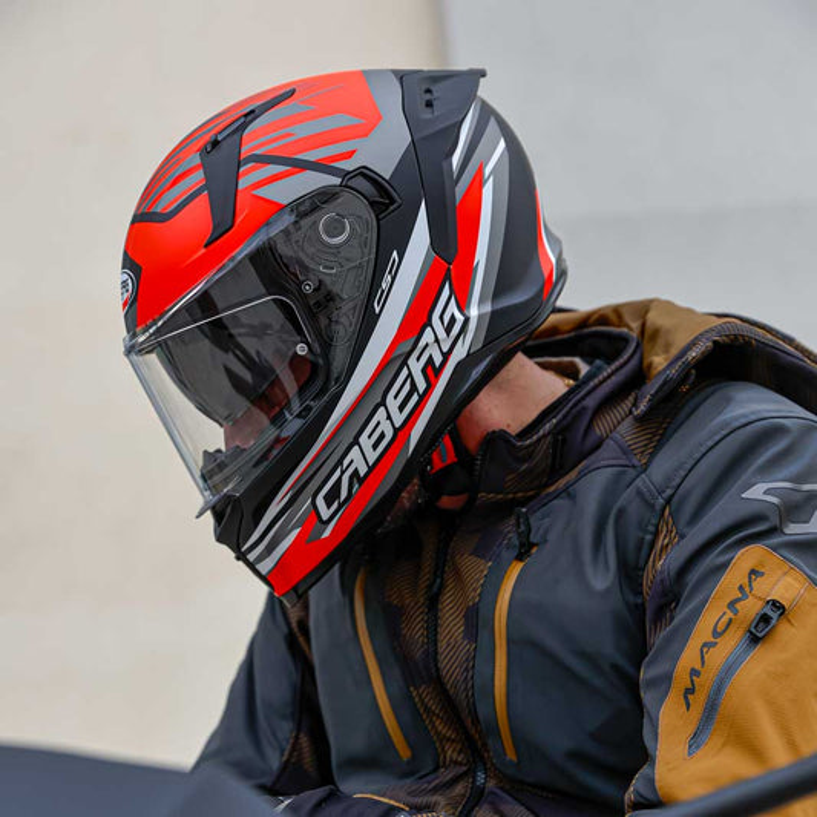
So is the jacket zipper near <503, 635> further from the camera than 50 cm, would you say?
yes

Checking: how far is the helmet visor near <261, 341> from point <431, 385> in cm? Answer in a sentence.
The actual distance between the helmet visor near <261, 341> and point <431, 385> is close to 11.9 cm.

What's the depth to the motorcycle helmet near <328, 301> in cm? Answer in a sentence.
The distance between the lens and the motorcycle helmet near <328, 301> is 108.2 cm.

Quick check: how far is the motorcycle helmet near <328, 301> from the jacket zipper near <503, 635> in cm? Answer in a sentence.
The motorcycle helmet near <328, 301> and the jacket zipper near <503, 635> are 25.0 cm apart.

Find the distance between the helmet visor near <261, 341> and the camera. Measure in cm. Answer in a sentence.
Relative to the camera, the helmet visor near <261, 341> sits at a depth of 108.2 cm.

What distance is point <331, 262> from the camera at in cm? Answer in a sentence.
Point <331, 262> sits 108.1 cm from the camera.

